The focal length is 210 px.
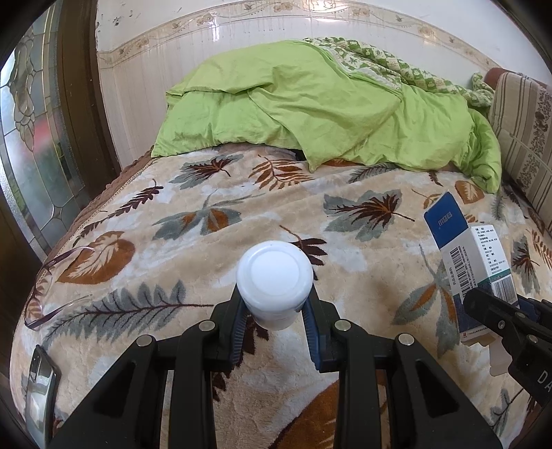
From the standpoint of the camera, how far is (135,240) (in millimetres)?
260

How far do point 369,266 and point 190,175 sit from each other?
0.385 metres

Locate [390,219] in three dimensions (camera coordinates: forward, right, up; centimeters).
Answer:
(28.9, 17.5, 1.7)

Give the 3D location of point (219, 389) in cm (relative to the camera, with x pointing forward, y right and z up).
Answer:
(12.6, -4.4, -12.4)

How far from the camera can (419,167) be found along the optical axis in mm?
432

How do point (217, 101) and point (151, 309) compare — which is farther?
point (217, 101)

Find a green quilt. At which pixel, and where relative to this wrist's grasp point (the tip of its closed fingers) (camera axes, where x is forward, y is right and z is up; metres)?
(310, 106), offset (0.257, 0.074, 0.292)

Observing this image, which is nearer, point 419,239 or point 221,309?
point 221,309

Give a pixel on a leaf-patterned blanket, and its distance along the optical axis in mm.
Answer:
(345, 228), 273 mm

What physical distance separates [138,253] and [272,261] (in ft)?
0.813

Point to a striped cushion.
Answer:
(524, 137)

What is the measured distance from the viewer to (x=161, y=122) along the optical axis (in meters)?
0.754

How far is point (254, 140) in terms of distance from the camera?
44.2 centimetres

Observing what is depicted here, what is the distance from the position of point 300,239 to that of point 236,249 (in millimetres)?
78

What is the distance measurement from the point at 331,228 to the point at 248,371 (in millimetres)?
199

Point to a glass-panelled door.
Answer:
[31,120]

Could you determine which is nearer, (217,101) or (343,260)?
(343,260)

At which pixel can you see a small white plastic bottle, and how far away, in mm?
(275,280), 76 mm

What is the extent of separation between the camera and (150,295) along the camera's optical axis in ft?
0.628

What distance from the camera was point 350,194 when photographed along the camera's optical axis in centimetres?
34.1

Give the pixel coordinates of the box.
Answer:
(472, 256)

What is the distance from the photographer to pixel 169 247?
0.252 meters

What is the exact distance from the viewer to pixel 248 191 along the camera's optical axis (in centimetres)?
35.8
